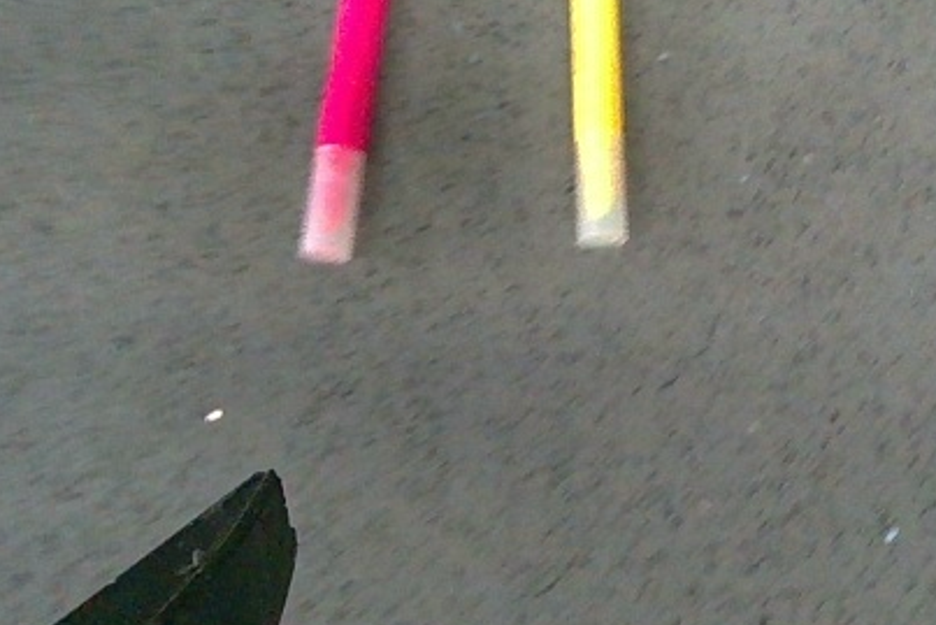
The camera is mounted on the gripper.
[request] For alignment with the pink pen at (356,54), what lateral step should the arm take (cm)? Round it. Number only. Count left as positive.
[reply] +8
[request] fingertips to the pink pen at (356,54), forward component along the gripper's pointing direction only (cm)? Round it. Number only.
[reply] 23
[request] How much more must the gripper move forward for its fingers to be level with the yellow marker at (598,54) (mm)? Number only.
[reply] 230
